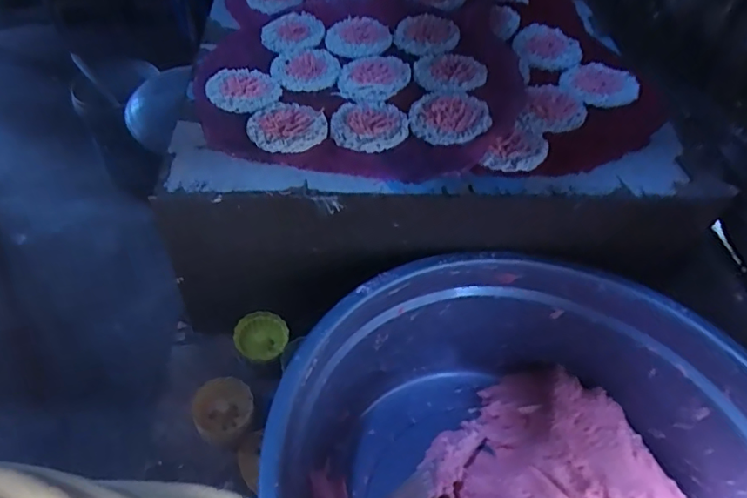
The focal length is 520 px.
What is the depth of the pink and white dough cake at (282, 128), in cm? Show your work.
Endpoints: (246, 128), (328, 128)
Physical size ≈ 8.5 cm
Size in pixels = 328 − 246 = 82 px
Depth = focal length × physical size / size in pixels = 520 × 8.5 / 82 = 53.9 cm
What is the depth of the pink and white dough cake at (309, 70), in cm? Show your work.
Endpoints: (269, 69), (340, 69)
Physical size ≈ 8.5 cm
Size in pixels = 340 − 269 = 71 px
Depth = focal length × physical size / size in pixels = 520 × 8.5 / 71 = 62.3 cm
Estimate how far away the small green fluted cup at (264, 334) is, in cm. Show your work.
Endpoints: (232, 336), (289, 336)
Physical size ≈ 6.5 cm
Size in pixels = 289 − 232 = 57 px
Depth = focal length × physical size / size in pixels = 520 × 6.5 / 57 = 59.3 cm
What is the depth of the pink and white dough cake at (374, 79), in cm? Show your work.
Endpoints: (338, 79), (410, 79)
Physical size ≈ 8.2 cm
Size in pixels = 410 − 338 = 72 px
Depth = focal length × physical size / size in pixels = 520 × 8.2 / 72 = 59.2 cm
